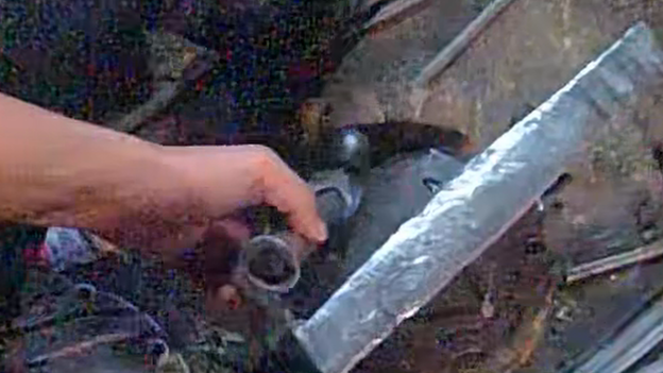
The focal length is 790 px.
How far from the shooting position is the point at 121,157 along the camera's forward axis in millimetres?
391

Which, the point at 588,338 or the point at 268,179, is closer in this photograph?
the point at 268,179

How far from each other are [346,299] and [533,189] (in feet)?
0.461

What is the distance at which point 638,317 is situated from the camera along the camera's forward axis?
800mm

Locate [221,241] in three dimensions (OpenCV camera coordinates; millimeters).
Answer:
(-61, 31, 437)

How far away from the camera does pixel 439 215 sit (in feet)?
1.558

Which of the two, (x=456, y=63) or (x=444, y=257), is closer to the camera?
(x=444, y=257)

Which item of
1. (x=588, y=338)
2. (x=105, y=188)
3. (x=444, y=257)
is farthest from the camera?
(x=588, y=338)

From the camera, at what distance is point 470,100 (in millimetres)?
847

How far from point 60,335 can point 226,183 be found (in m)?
0.113

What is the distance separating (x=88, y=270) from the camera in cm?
40.1

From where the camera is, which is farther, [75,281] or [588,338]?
[588,338]

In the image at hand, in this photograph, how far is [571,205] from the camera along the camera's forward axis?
0.818 metres

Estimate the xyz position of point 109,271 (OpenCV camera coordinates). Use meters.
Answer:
(-0.115, 0.044, 0.407)

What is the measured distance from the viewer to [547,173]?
1.648ft

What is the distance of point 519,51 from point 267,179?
53.5 centimetres

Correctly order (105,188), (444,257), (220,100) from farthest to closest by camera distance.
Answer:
(220,100) → (444,257) → (105,188)

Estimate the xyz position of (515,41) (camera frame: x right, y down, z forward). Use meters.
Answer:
(0.201, -0.157, 0.877)

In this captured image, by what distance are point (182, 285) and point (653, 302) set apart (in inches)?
22.12

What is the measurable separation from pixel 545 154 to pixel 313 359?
19.6 centimetres

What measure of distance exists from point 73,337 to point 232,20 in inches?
9.88

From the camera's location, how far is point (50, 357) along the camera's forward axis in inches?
15.05

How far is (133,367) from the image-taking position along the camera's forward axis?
0.400 m
